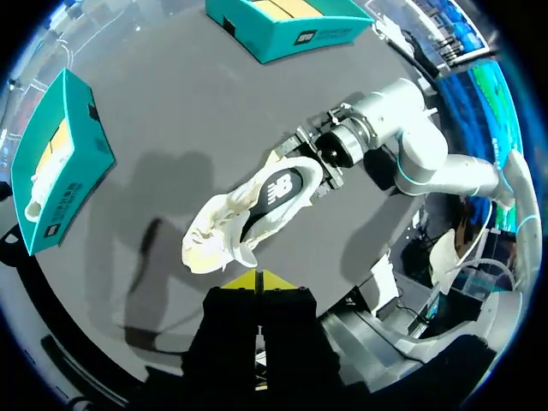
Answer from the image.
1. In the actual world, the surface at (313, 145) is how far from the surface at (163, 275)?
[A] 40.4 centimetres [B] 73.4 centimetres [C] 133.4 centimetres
A
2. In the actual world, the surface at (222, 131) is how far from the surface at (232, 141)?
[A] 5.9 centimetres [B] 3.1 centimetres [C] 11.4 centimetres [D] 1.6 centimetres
B
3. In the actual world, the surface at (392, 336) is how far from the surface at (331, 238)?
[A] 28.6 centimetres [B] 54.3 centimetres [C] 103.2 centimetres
B
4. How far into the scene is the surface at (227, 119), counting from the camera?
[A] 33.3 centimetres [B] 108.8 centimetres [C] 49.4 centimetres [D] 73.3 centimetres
A
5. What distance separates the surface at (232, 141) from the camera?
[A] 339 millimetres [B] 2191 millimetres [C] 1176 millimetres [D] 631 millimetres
A
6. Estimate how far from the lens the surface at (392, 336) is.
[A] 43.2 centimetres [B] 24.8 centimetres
A
